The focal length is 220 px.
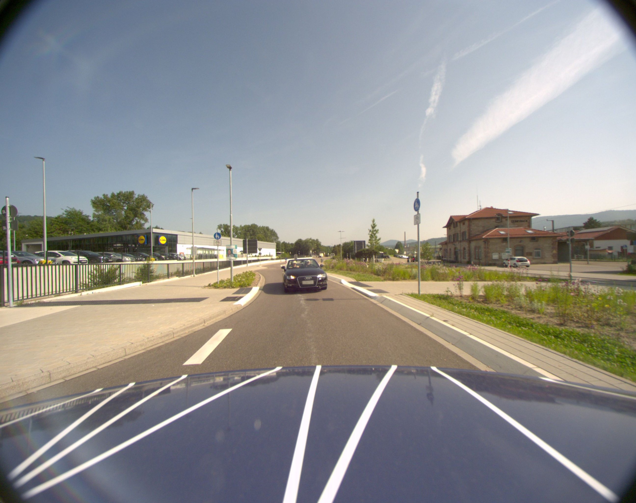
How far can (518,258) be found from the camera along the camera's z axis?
31.3m

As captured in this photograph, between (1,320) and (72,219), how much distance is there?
319 ft

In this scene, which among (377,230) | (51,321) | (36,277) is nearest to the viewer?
(51,321)

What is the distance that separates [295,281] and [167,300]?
16.2 ft

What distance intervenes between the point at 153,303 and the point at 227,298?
2.44 m

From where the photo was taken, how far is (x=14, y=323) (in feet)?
18.5

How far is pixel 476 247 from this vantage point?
130 ft

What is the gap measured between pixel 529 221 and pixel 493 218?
5394 mm

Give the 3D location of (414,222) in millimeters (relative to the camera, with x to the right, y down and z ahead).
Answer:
(3062, -1006, 7168)

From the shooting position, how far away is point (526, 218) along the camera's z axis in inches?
1549

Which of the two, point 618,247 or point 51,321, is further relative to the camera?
point 618,247

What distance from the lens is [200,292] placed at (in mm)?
10744

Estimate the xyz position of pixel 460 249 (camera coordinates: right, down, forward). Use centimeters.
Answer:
(2915, -82, 4607)

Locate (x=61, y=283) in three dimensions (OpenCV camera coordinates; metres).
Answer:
(-19.74, 2.25, 17.13)

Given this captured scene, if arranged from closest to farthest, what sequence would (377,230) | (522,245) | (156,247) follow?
(377,230)
(522,245)
(156,247)

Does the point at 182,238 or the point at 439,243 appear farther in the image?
the point at 439,243

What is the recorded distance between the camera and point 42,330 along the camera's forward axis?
16.5 feet

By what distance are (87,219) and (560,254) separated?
122980 millimetres

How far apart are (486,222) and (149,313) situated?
5008 cm

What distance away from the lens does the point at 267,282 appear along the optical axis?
14.3 m

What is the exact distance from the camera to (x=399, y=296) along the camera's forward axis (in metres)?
7.86

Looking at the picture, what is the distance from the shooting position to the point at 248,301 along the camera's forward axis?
7.98 metres

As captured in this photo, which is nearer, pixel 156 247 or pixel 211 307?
pixel 211 307
